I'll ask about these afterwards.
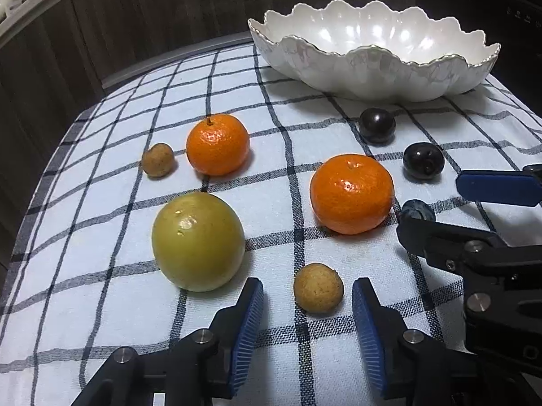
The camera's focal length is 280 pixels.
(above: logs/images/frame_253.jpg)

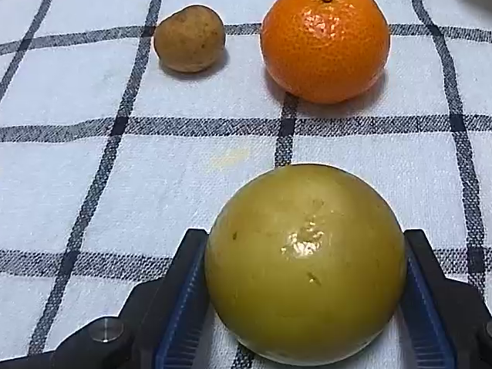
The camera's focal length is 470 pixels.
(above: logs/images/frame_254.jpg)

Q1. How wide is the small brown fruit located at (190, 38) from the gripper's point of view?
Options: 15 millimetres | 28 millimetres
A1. 28 millimetres

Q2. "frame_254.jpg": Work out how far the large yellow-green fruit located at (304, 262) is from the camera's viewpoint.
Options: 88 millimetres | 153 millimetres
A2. 88 millimetres

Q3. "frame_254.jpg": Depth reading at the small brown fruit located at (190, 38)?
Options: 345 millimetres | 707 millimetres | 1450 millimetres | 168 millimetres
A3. 168 millimetres

